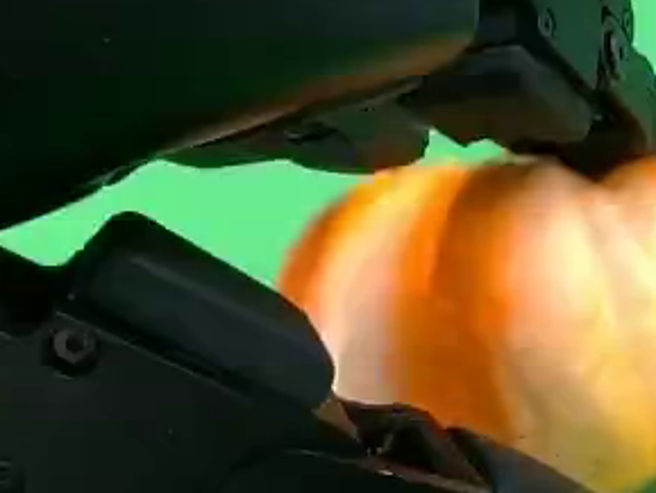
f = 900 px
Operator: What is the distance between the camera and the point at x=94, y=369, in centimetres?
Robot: approx. 8.3 centimetres
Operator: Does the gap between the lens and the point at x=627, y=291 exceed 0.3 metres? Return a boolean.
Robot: false
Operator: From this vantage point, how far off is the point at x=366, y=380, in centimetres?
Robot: approx. 13.6 centimetres
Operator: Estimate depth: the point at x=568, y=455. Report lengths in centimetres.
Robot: approx. 12.4 centimetres
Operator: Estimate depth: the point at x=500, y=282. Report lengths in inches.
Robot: approx. 4.9 inches
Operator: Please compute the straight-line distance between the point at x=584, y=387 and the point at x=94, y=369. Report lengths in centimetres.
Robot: approx. 6.9 centimetres
